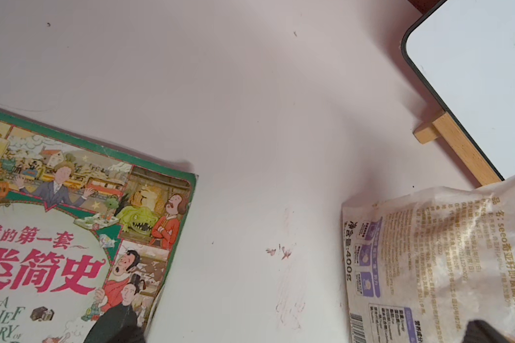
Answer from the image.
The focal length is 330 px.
If the camera panned left, would the wooden stand at x=443, y=127's distance from the centre of the view grow?
yes
If one sentence says the wooden stand at x=443, y=127 is not left of centre and another says the wooden stand at x=443, y=127 is not right of centre, which sentence is wrong, the first or the second?
the second
